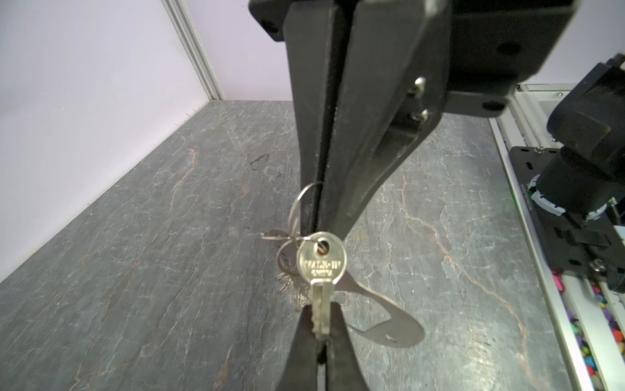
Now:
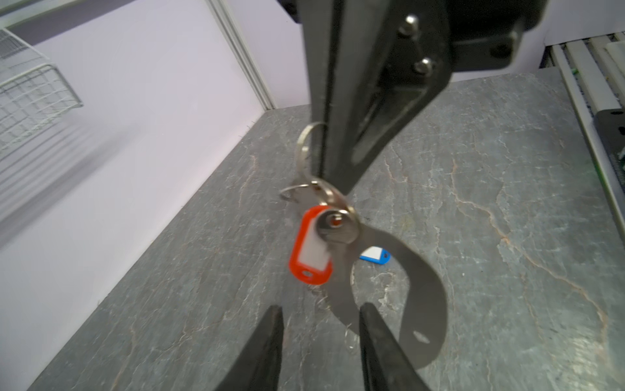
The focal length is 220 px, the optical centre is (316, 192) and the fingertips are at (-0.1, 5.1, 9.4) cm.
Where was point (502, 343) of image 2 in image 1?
[447, 360]
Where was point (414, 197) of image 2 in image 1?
[368, 211]
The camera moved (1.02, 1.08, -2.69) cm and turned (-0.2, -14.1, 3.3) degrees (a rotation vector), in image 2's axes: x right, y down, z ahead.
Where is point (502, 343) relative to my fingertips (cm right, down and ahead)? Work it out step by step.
Match in image 1: (447, 360)
Lens distortion: small
Corrected for the turn = (447, 360) rotated by (0.2, 14.1, -3.3) degrees = (547, 384)
Shift in x = 547 − 502 = 45 px
Pixels from centre = 547 − 316 = 231 px
Depth = (focal length × move right − pixels from centre × move ahead) / shift = (220 × 1.02 − 231 × (-2.69)) / 45 = (224.4 − (-621.39)) / 45 = 845.79 / 45 = 18.8 cm
Right of the camera ≈ 16.0 cm
Down from the camera ≈ 12.1 cm
Offset = (right, down, depth) − fingertips = (16.0, 12.1, 18.8) − (-0.1, 5.1, 9.4) = (16.1, 7.0, 9.4) cm
Would closing now pinch that exact spot? no
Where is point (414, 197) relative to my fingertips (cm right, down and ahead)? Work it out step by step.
Match in image 1: (368, 211)
Lens distortion: small
Corrected for the turn = (368, 211) rotated by (0.2, 14.1, -3.3) degrees = (431, 207)
Shift in x = 431 − 414 = 17 px
Pixels from centre = 431 − 316 = 115 px
Depth = (focal length × move right − pixels from centre × move ahead) / shift = (220 × 1.02 − 115 × (-2.69)) / 17 = (224.4 − (-309.35)) / 17 = 533.75 / 17 = 31.4 cm
Right of the camera = (x − centre x) × depth / focal length = (414 − 316) × 31.4 / 220 = 14.0 cm
Down from the camera = (y − centre y) × depth / focal length = (197 − 192) × 31.4 / 220 = 0.7 cm
Offset = (right, down, depth) − fingertips = (14.0, 0.7, 31.4) − (-0.1, 5.1, 9.4) = (14.1, -4.4, 22.0) cm
Would closing now pinch that exact spot? no
